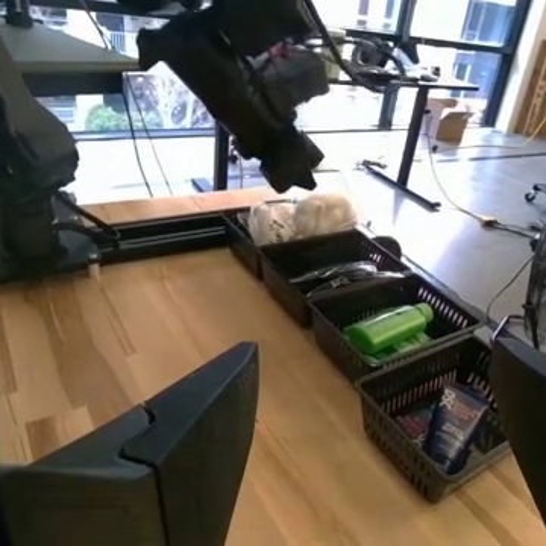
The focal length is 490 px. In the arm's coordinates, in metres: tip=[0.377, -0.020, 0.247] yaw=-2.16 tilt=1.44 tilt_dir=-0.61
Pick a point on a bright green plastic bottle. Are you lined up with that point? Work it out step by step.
Bright green plastic bottle: at (382, 331)
Where the gripper would land if it went straight down: below the image
Error right in the image ≈ 0.054 m
Error up in the image ≈ 0.309 m
Image right, in the arm's axes = (cos(yaw), sin(yaw)) = (cos(-2.16), sin(-2.16)) = (-0.556, -0.831)
Image up, in the arm's axes = (-sin(yaw), cos(yaw)) = (0.831, -0.556)
Move = error right × image right + error up × image up = 0.054 × (-0.556, -0.831) + 0.309 × (0.831, -0.556) = (0.227, -0.217) m
Target = tip + move = (0.377, -0.020) + (0.227, -0.217) = (0.604, -0.237) m
Distance to move = √(0.227² + (-0.217)²) = 0.314 m
Lined up (within 0.02 m)? 0.314 ≥ 0.02, so no
